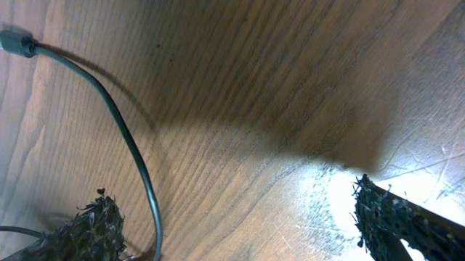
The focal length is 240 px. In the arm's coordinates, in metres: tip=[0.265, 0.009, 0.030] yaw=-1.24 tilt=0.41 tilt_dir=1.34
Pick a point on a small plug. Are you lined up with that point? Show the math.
Small plug: at (17, 43)
Going straight down, the gripper lands at: (256, 175)
Gap right in the image ≈ -0.172 m
Gap up in the image ≈ 0.077 m
Image right, in the arm's axes = (cos(yaw), sin(yaw)) = (cos(-1.24), sin(-1.24)) = (0.325, -0.946)
Image up, in the arm's axes = (-sin(yaw), cos(yaw)) = (0.946, 0.325)
Move = gap right × image right + gap up × image up = -0.172 × (0.325, -0.946) + 0.077 × (0.946, 0.325) = (0.017, 0.188) m
New position = tip + move = (0.265, 0.009) + (0.017, 0.188) = (0.282, 0.197) m
Distance to move = √(0.017² + 0.188²) = 0.189 m
Lined up (within 0.02 m)? 0.189 ≥ 0.02, so no
